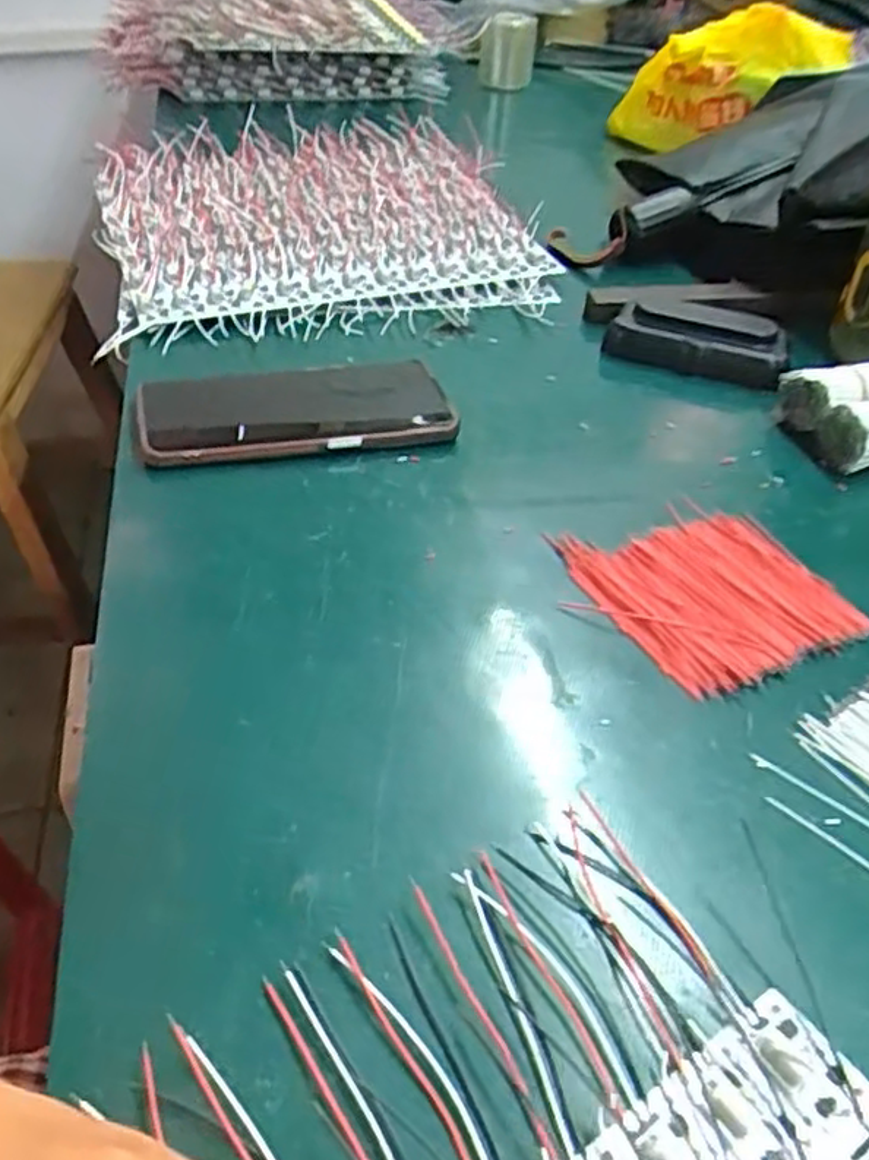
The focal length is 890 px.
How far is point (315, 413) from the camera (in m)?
0.466
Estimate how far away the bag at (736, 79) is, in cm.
75.9
